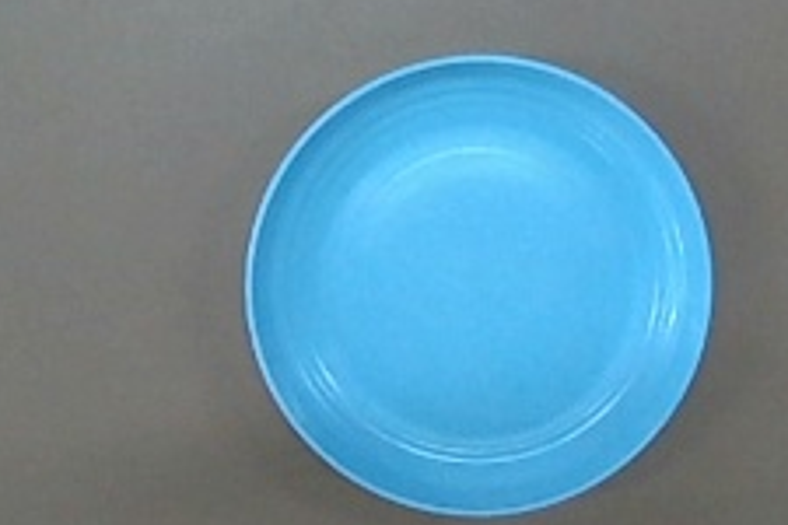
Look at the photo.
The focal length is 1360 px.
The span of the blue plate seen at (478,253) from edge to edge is 20 cm.
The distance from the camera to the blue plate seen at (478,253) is 59 cm.
